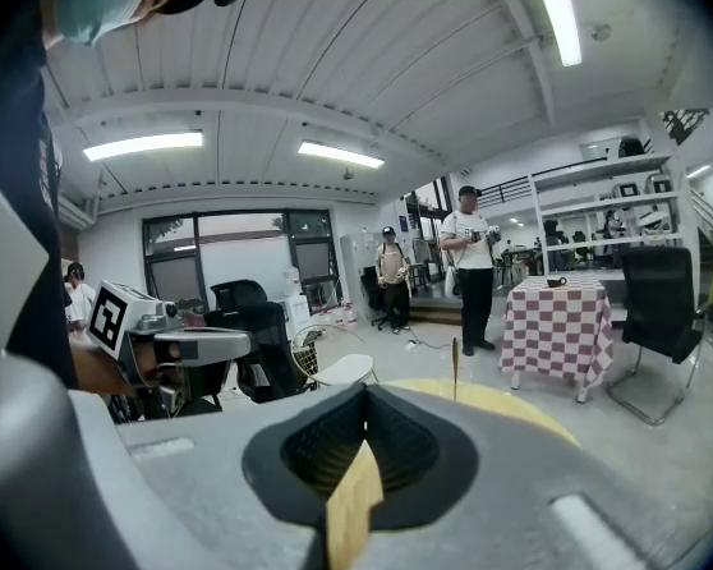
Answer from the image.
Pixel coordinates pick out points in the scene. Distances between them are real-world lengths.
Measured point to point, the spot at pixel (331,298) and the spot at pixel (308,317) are 120 centimeters apart.
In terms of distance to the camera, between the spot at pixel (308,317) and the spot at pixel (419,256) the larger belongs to the spot at pixel (419,256).
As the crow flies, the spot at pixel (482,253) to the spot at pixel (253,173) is 346 centimeters.
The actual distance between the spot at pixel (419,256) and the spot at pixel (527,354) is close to 453 centimeters.
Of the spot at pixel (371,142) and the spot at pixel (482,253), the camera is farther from the spot at pixel (371,142).
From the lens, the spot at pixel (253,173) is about 272 centimeters away.
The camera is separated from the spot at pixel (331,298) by 447 centimeters.
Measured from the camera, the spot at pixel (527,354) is 103 centimeters away.
